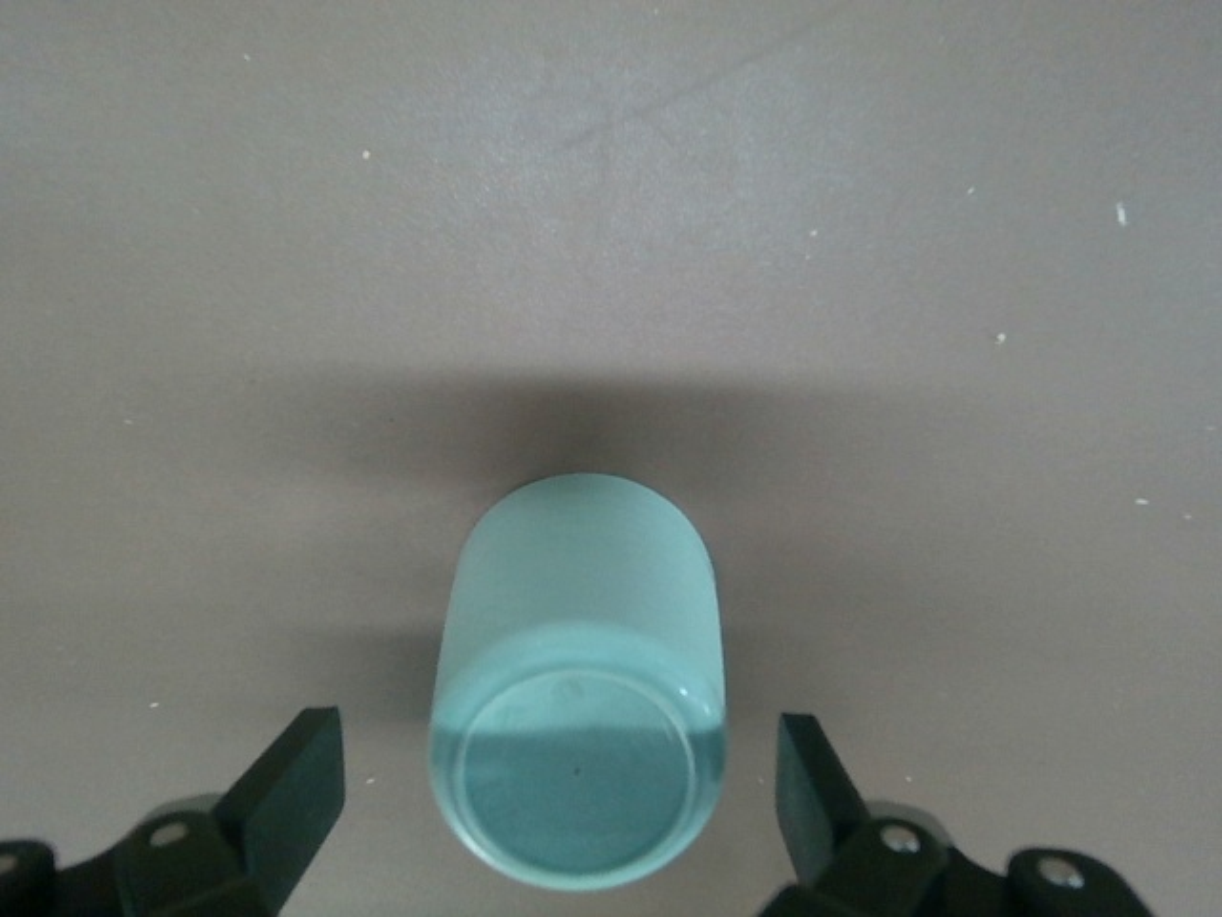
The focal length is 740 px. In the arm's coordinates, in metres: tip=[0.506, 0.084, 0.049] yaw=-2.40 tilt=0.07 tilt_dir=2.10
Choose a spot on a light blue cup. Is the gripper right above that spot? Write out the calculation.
Light blue cup: pixel (579, 726)
Spot straight below the gripper: (567, 730)
Gap right in the picture ≈ 0.004 m
Gap up in the picture ≈ 0.018 m
Picture right, in the arm's axes = (cos(yaw), sin(yaw)) = (cos(-2.40), sin(-2.40)) = (-0.737, -0.675)
Picture up, in the arm's axes = (-sin(yaw), cos(yaw)) = (0.675, -0.737)
Move = gap right × picture right + gap up × picture up = 0.004 × (-0.737, -0.675) + 0.018 × (0.675, -0.737) = (0.009, -0.016) m
Target = tip + move = (0.506, 0.084) + (0.009, -0.016) = (0.515, 0.068) m
Length of the move = √(0.009² + (-0.016)²) = 0.018 m
Lined up (within 0.02 m)? 0.018 < 0.02, so yes
